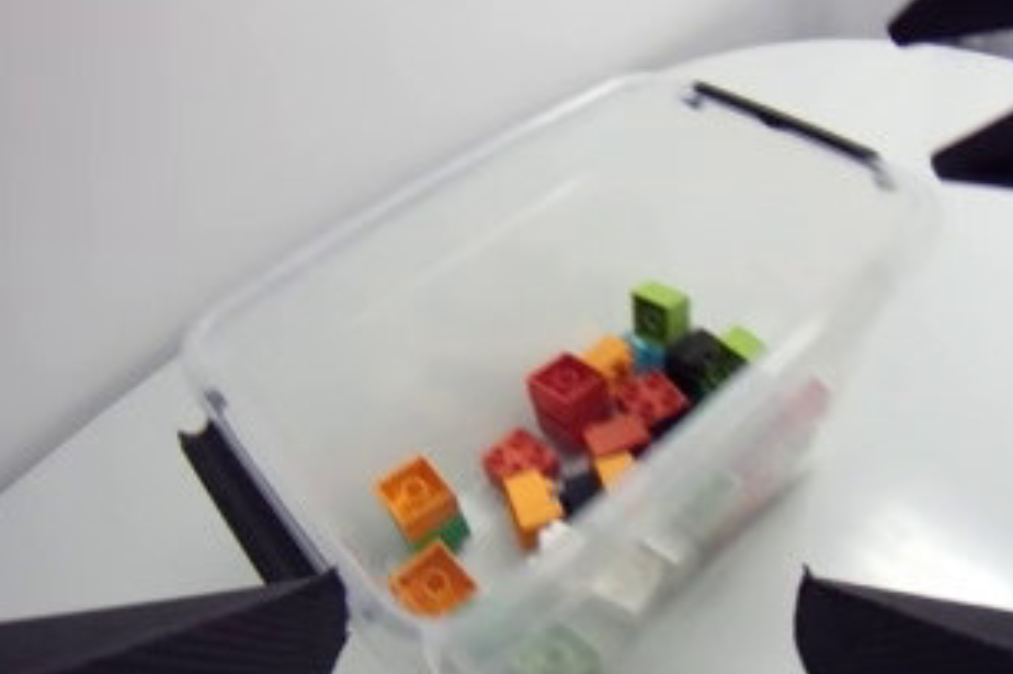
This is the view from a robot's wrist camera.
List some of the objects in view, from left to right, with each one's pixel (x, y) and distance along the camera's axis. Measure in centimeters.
1. orange toy block: [412, 494], 37.2 cm
2. orange toy block: [432, 583], 36.2 cm
3. red toy block: [521, 448], 41.2 cm
4. orange toy block: [531, 501], 37.5 cm
5. red toy block: [570, 396], 40.1 cm
6. orange toy block: [610, 356], 43.5 cm
7. red toy block: [623, 432], 39.8 cm
8. red toy block: [652, 396], 42.4 cm
9. green toy block: [662, 313], 42.7 cm

